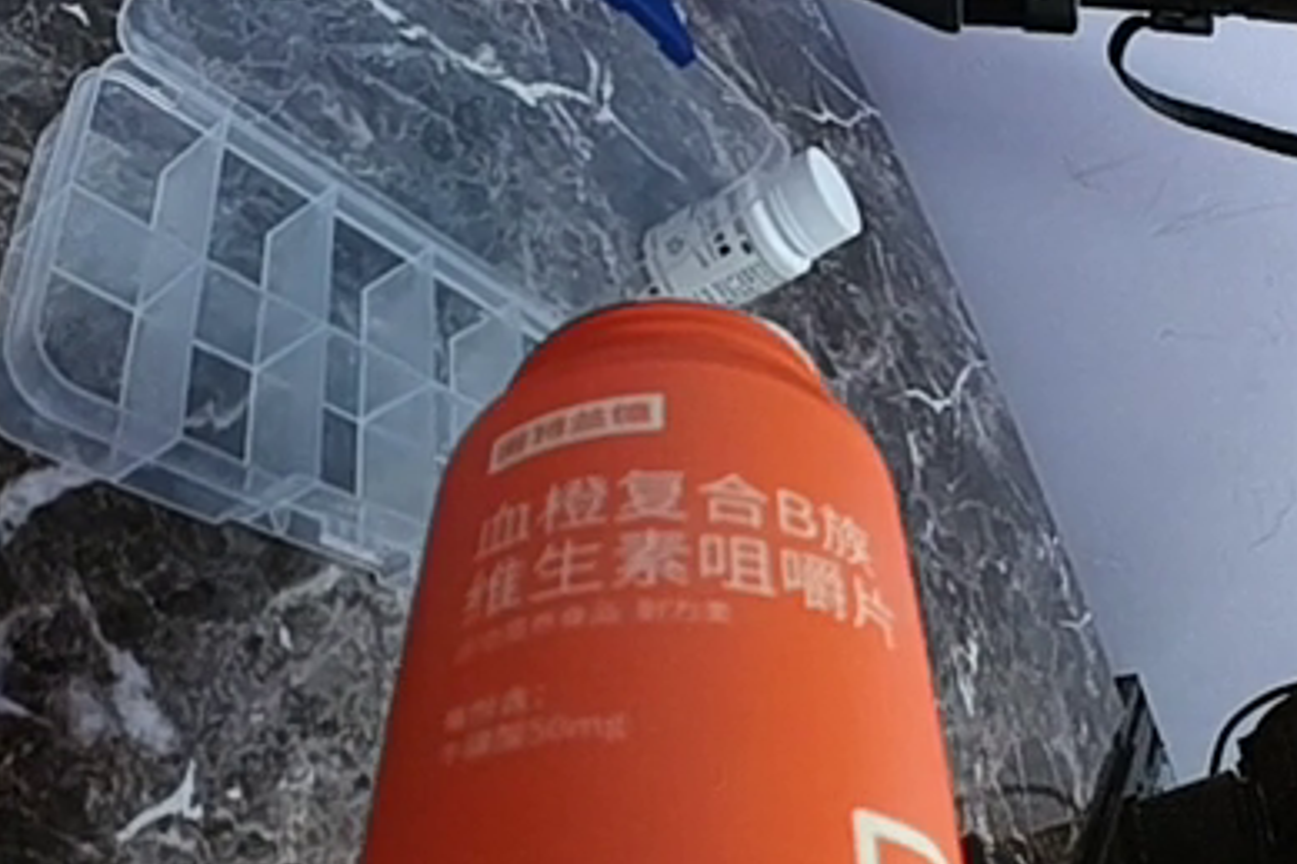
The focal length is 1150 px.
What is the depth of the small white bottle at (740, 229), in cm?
32.5
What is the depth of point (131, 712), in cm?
14.3
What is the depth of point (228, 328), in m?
0.190
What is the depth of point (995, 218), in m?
0.760
